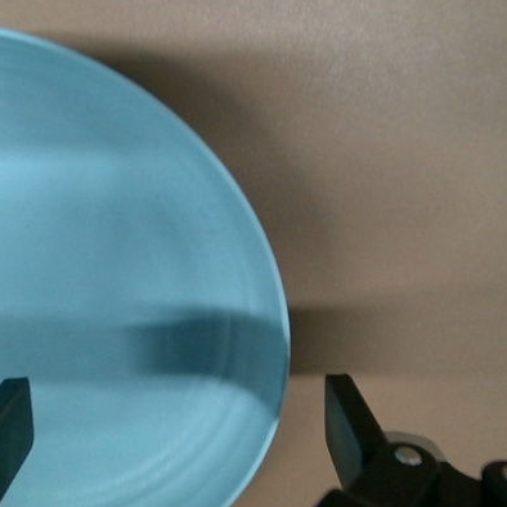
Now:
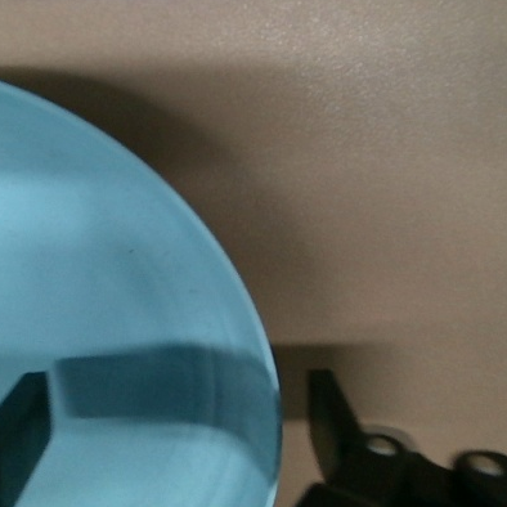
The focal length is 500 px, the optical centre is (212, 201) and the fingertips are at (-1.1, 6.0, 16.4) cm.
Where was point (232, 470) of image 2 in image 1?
[236, 412]
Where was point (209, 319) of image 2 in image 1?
[233, 278]
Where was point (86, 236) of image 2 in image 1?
[122, 189]
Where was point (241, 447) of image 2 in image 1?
[247, 393]
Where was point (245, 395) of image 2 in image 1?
[257, 351]
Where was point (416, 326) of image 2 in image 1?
[420, 288]
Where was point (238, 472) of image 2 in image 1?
[242, 414]
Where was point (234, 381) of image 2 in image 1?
[249, 340]
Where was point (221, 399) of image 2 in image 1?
[234, 354]
